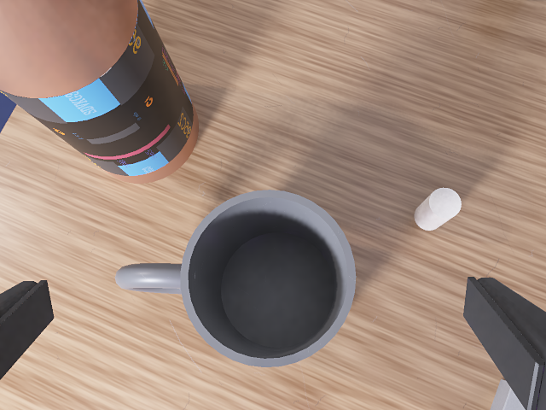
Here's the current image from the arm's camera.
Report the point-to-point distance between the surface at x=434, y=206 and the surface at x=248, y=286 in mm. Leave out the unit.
102
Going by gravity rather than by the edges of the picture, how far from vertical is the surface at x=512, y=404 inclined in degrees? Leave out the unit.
90
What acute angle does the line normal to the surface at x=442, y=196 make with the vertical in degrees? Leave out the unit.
0
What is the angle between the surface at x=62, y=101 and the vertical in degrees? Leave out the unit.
0
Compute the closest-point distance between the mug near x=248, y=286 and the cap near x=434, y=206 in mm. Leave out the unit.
50
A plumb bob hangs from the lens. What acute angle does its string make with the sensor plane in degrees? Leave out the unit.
76
